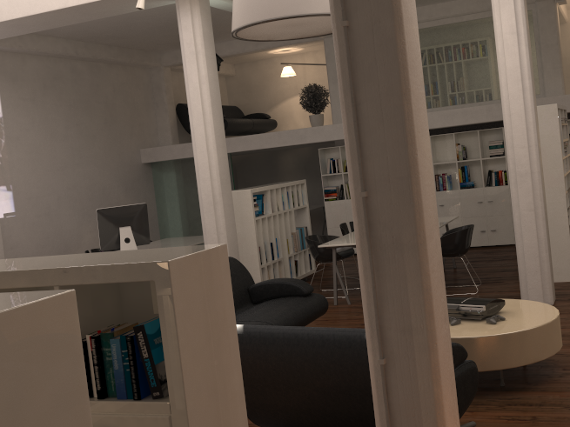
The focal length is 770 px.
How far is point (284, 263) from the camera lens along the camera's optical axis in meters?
13.6

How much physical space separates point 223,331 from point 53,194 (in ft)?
42.8

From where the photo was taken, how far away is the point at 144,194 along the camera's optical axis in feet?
62.2

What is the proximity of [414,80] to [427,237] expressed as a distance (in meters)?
0.88

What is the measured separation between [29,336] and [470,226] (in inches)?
392

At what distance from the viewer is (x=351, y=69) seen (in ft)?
13.9

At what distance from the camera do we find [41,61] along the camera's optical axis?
52.6 feet

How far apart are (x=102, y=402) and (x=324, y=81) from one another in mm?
18930

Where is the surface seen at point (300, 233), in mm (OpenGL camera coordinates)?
(295, -370, -14367)

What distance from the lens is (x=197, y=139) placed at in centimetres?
1192

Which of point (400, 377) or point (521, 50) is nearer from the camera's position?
point (400, 377)

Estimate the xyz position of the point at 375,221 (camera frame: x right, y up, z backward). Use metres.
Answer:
(0.51, -0.04, -4.29)

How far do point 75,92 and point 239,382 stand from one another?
14097 mm

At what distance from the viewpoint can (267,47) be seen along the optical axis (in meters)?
18.3

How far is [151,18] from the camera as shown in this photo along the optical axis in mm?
15022

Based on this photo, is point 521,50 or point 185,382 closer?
point 185,382

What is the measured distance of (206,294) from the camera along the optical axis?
3732 millimetres

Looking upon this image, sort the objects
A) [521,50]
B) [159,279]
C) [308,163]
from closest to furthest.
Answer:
1. [159,279]
2. [521,50]
3. [308,163]

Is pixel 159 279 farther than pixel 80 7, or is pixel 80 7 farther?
pixel 80 7

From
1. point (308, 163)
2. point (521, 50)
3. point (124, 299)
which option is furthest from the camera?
point (308, 163)

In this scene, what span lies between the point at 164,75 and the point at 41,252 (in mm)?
6035

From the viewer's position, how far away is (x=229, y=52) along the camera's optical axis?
18660mm

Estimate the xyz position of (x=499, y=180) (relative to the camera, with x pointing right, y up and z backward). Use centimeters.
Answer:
(449, 69, -1591)
